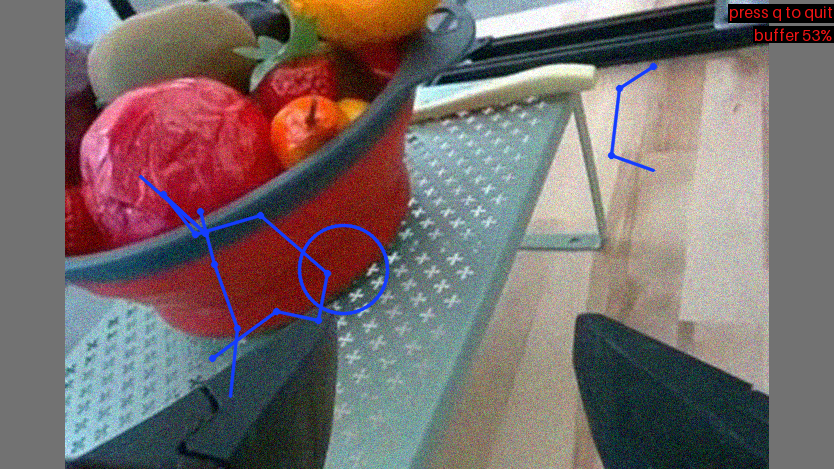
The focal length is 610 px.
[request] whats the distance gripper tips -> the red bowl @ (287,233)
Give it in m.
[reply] I'd put it at 0.12 m.
